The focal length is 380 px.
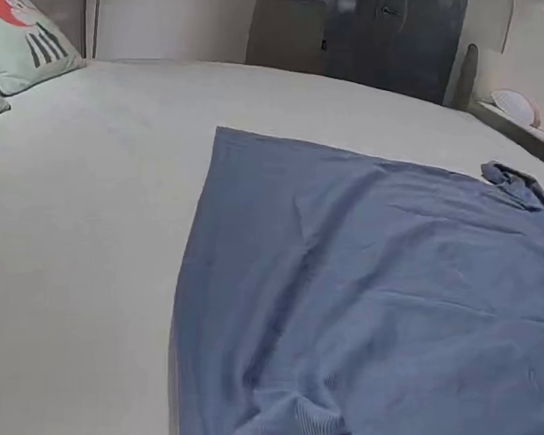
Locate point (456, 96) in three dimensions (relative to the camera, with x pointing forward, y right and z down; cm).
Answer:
(297.6, 154.8, -107.9)

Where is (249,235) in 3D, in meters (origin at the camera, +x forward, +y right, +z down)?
(0.298, -0.017, 0.014)

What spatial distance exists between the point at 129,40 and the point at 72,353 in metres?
2.87

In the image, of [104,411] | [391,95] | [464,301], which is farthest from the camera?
[391,95]

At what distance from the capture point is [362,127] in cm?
71.4

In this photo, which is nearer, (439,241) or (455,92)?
(439,241)

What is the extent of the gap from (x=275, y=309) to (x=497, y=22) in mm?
3577

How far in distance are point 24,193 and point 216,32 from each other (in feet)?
8.62

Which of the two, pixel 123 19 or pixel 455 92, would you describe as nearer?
pixel 123 19

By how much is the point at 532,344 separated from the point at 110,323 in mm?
292

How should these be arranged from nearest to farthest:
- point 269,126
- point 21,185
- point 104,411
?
point 104,411 → point 21,185 → point 269,126

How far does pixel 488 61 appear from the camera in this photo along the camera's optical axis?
2.66m

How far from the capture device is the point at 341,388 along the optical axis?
18.5 cm

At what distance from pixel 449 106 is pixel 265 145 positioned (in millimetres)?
3115

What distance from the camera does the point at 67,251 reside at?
24.9cm

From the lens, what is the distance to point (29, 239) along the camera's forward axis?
0.26m

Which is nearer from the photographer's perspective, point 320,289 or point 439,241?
point 320,289

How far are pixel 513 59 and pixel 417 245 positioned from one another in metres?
3.29

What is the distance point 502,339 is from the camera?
238mm

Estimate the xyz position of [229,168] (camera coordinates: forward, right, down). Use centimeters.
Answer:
(41.0, -4.4, -5.3)

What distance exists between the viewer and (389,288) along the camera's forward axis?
267 millimetres

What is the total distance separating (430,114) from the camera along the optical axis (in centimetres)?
110.2

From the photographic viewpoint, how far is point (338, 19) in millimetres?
2674
